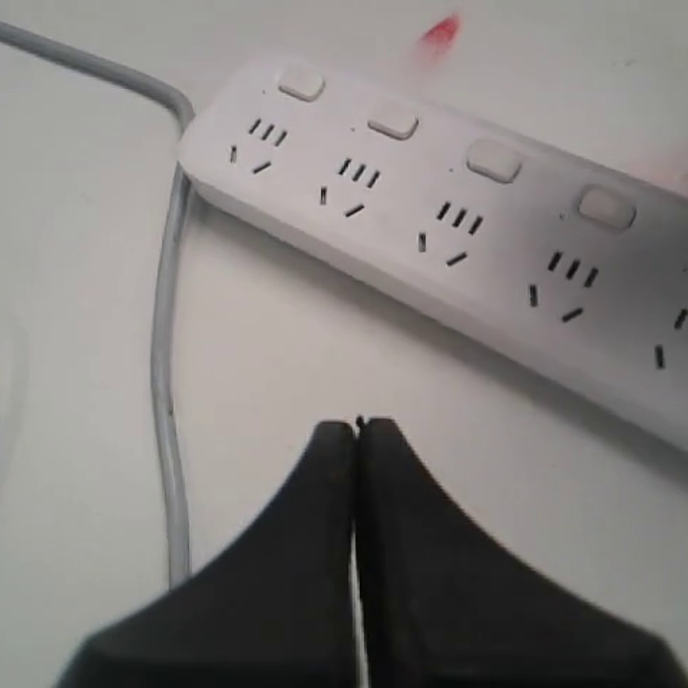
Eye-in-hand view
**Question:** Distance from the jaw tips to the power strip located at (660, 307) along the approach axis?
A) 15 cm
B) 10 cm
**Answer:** B)

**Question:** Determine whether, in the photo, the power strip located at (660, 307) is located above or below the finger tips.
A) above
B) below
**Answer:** A)

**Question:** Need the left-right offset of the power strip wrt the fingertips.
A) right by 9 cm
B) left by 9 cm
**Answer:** A)

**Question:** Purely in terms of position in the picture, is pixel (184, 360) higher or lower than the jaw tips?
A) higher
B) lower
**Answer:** A)

